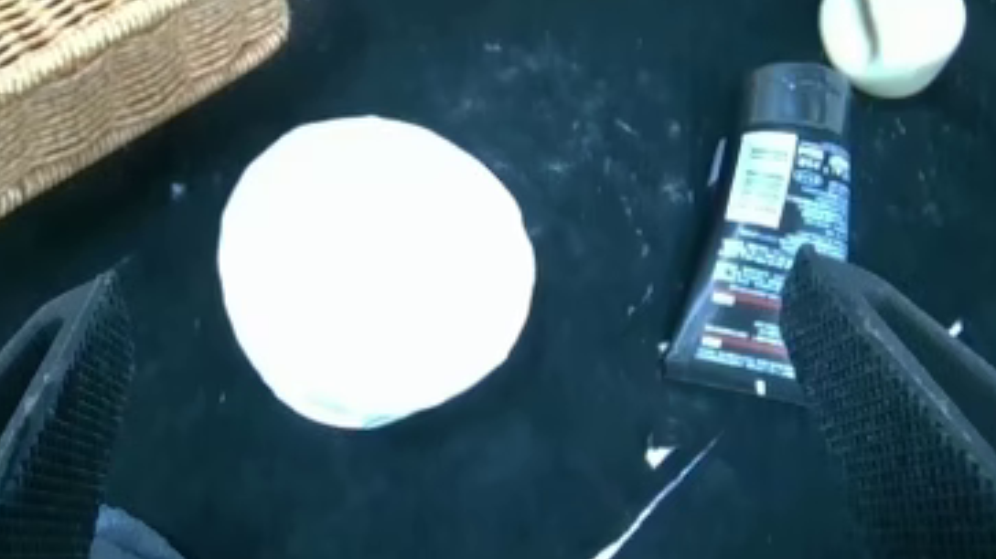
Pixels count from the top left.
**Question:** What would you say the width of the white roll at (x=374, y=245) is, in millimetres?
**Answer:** The real-world width of the white roll at (x=374, y=245) is close to 104 mm.

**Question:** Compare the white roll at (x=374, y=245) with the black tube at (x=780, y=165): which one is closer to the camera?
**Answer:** The nearer to the camera, of the white roll at (x=374, y=245) and the black tube at (x=780, y=165), is the white roll.

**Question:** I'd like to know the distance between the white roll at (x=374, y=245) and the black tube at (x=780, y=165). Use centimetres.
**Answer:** The black tube at (x=780, y=165) lies at a distance from the white roll at (x=374, y=245) of about 16.3 cm.

